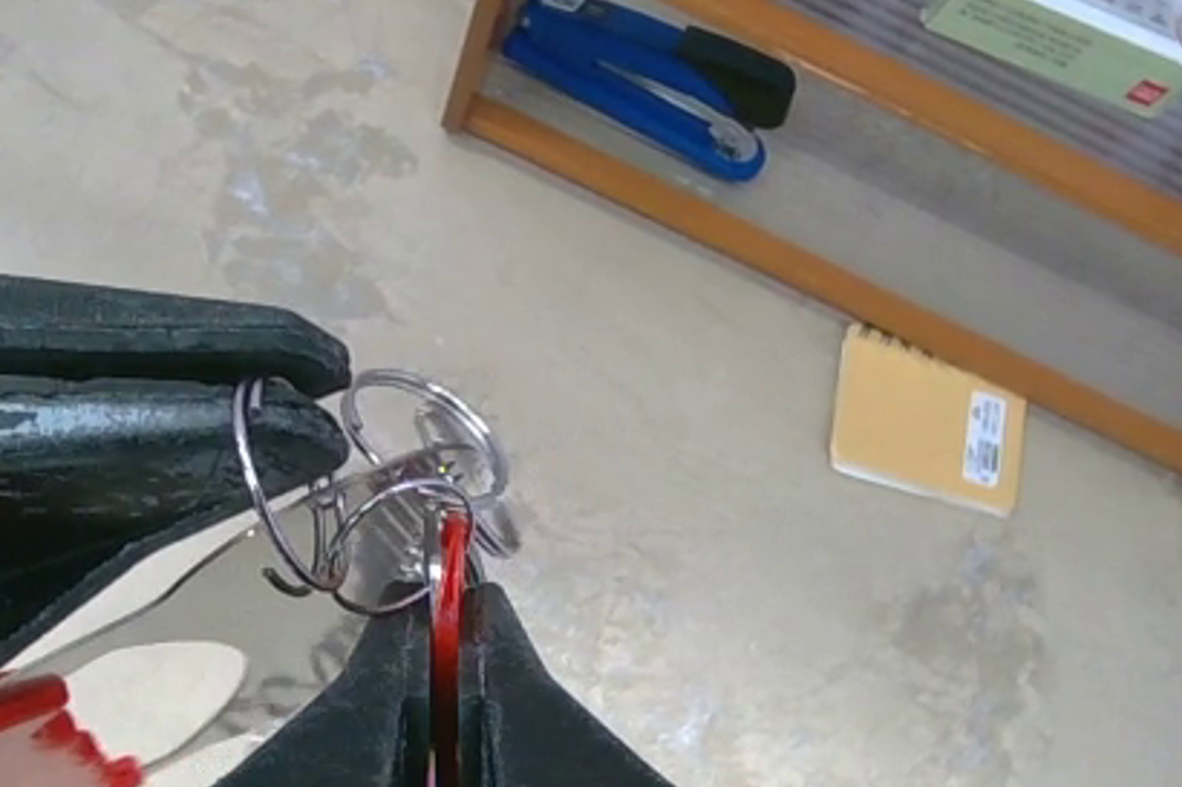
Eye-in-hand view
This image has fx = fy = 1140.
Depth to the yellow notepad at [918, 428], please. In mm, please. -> Depth: 592 millimetres.
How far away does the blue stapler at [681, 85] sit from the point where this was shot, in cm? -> The camera is 58.3 centimetres from the blue stapler at [681, 85].
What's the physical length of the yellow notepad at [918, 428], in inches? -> Best guess, 4.2 inches.
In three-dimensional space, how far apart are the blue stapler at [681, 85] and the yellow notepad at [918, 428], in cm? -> My estimate is 21.7 centimetres.
